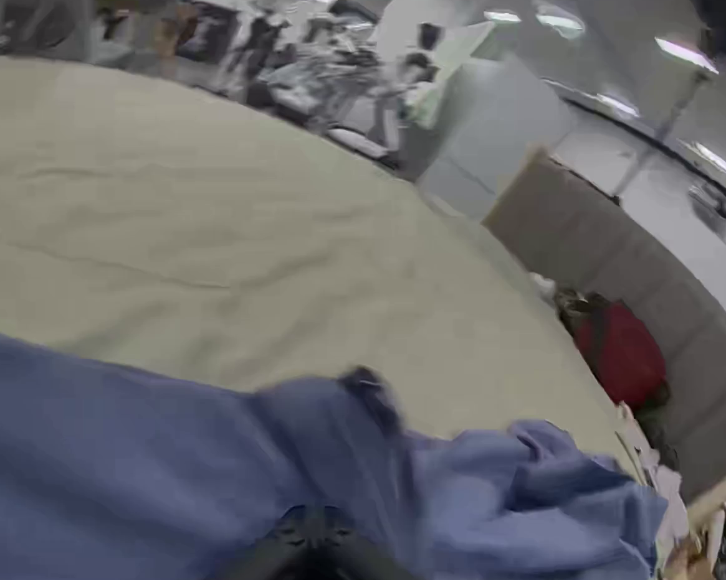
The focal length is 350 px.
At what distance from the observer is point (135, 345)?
0.504ft

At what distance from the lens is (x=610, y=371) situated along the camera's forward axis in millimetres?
647

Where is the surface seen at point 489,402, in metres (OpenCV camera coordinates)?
(0.126, 0.105, 0.323)

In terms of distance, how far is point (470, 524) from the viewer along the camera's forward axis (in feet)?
0.43

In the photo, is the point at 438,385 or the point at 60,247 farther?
the point at 438,385

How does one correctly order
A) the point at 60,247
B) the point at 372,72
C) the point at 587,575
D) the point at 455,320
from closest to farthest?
the point at 587,575 < the point at 60,247 < the point at 455,320 < the point at 372,72

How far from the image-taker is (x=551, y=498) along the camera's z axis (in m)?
0.15

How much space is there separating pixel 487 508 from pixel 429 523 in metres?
0.03

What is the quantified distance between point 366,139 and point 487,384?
3.12m

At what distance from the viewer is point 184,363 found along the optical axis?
164 mm

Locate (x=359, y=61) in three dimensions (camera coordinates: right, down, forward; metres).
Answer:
(0.029, -1.955, 2.676)

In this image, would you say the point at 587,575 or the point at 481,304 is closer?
the point at 587,575

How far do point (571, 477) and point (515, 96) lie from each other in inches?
137.49

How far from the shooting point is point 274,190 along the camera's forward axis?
17.08 inches

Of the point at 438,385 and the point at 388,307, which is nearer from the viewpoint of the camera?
the point at 438,385

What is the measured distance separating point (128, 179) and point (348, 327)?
0.801 ft

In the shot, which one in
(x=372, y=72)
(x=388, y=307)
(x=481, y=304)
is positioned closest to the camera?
(x=388, y=307)

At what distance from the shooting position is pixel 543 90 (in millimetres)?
2755

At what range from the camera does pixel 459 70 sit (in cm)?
328.9

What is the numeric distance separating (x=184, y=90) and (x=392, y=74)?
239.0 cm

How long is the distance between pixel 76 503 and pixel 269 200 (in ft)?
1.22

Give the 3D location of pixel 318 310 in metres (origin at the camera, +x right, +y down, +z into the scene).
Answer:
(-0.035, 0.016, 0.273)

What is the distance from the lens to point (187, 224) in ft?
0.88
